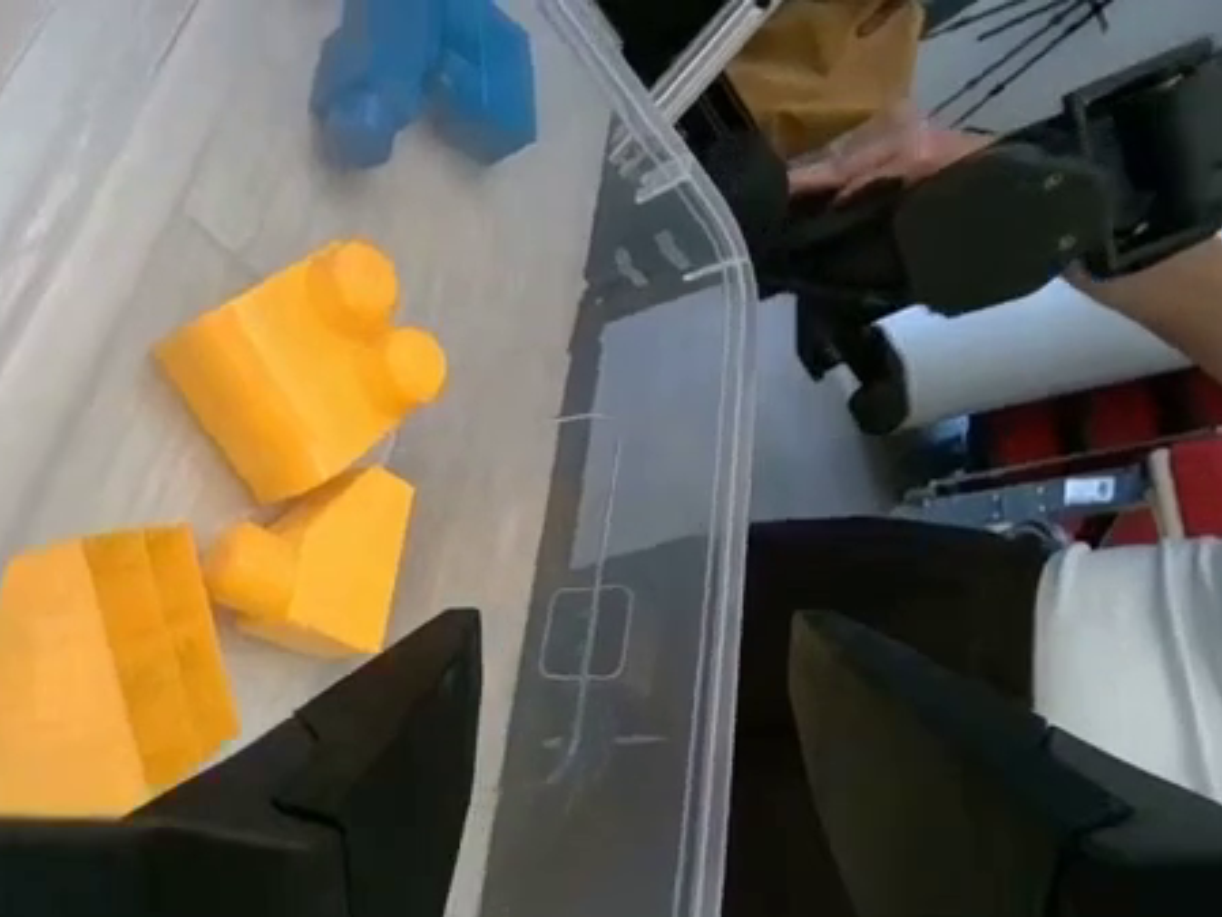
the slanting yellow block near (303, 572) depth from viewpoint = 11.1 inches
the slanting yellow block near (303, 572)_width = 2.4 inches
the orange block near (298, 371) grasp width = 2.8 inches
